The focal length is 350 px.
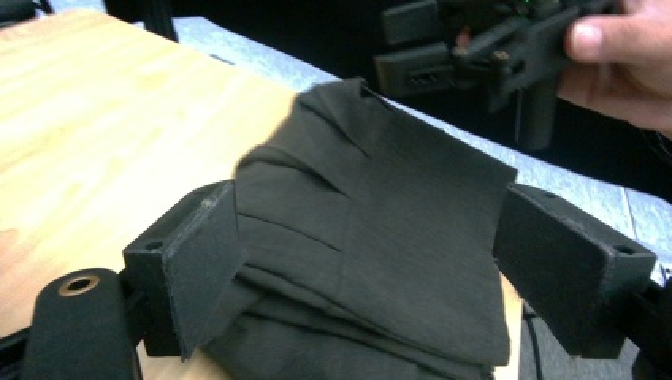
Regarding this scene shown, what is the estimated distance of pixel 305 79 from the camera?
129.6 cm

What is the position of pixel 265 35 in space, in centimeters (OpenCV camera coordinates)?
(-27.9, -61.1, 135.1)

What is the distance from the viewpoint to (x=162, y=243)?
0.068m

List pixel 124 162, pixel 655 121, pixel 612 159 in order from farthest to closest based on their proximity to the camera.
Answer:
pixel 612 159 > pixel 124 162 > pixel 655 121

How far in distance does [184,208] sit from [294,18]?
4.360ft

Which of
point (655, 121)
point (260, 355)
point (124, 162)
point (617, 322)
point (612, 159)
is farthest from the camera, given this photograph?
point (612, 159)

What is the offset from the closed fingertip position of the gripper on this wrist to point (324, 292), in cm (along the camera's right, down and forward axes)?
(-1.6, 4.9, 7.7)

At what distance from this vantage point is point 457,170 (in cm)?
30.4

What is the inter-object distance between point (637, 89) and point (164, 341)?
0.937ft

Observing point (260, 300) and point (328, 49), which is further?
point (328, 49)

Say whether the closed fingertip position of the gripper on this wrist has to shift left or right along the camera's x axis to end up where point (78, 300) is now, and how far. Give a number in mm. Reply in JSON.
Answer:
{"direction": "left", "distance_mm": 54}

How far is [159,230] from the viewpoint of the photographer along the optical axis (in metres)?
0.072

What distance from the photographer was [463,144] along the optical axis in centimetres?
32.2

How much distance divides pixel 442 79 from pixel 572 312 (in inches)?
6.11

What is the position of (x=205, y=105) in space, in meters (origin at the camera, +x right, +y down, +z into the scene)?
(-0.138, -0.089, 0.360)

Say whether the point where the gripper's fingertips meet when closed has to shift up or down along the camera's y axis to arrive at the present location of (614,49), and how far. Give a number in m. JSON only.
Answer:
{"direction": "up", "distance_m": 0.081}

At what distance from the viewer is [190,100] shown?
14.23 inches

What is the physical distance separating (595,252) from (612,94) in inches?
8.74

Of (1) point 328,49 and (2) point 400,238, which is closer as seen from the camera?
(2) point 400,238

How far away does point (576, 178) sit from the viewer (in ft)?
3.921

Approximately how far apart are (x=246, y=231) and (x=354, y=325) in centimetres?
8.5

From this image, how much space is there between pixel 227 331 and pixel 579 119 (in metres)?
1.215

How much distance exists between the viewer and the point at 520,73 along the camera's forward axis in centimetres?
18.9

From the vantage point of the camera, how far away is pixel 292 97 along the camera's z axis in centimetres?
39.5

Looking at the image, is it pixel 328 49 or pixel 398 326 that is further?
pixel 328 49

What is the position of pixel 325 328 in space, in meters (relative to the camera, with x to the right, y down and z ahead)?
(-0.006, 0.081, 0.200)

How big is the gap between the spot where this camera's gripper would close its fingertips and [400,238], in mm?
143
